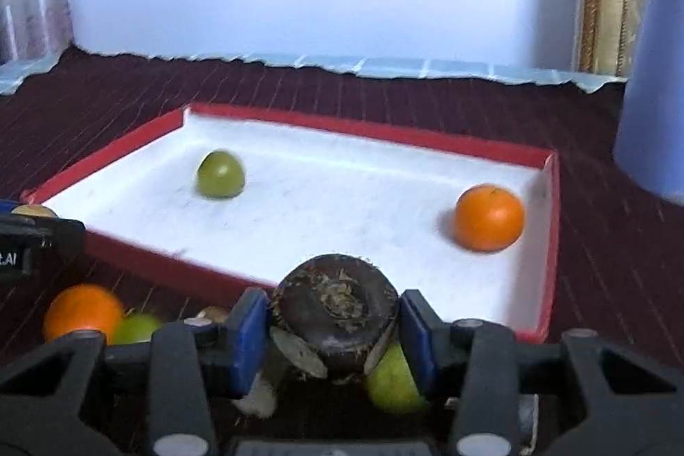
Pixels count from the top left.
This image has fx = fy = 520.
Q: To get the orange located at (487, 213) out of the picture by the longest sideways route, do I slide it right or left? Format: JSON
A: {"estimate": "left"}
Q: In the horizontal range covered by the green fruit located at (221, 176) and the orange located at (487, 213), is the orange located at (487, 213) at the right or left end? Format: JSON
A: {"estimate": "right"}
